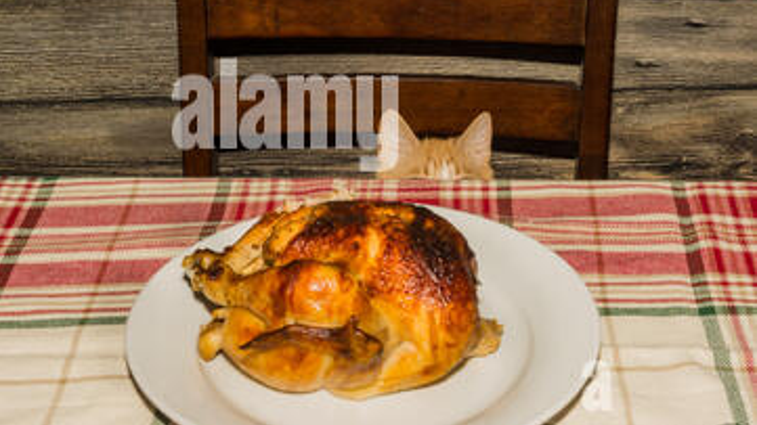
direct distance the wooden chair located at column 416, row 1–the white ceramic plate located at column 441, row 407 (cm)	61
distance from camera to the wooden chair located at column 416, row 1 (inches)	64
